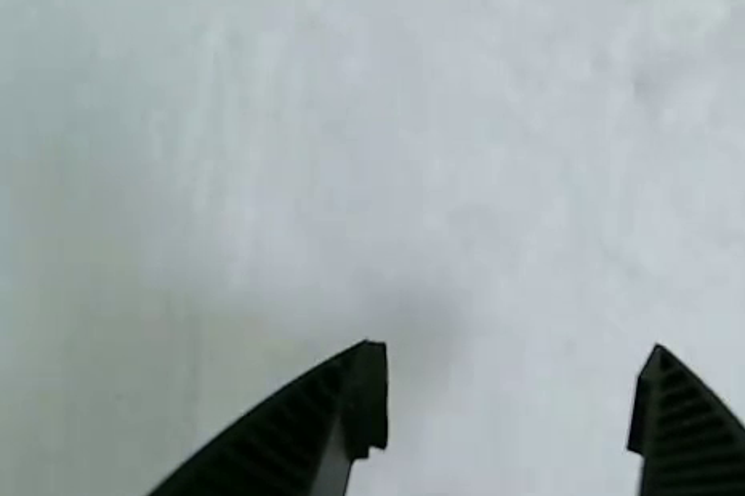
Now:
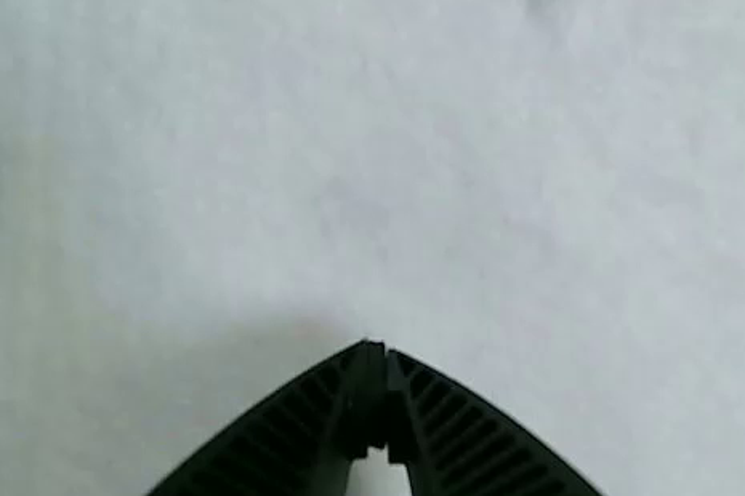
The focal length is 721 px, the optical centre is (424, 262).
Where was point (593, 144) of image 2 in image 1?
[682, 201]
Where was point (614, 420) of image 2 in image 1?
hidden
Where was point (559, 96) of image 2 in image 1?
[659, 161]
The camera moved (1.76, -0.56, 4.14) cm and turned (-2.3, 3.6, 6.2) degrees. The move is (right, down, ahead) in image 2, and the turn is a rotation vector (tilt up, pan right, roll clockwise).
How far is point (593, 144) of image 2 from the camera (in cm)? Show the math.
Match in image 1: (682, 201)
Lens distortion: small
With the camera's turn undone = (682, 201) rotated by (2.3, -3.6, -6.2) degrees = (624, 149)
Disparity in x = 624 − 593 = 31 px
Pixels from centre = 624 − 424 = 200 px
Depth = (focal length × move right − pixels from centre × move ahead) ÷ disparity = (721 × 1.76 − 200 × 4.14) ÷ 31 = (1268.96 − 828) ÷ 31 = 440.96 ÷ 31 = 14.2 cm
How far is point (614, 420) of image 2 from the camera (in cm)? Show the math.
Match in image 1: hidden, so can't triangulate
Depth ≈ 13.9 cm
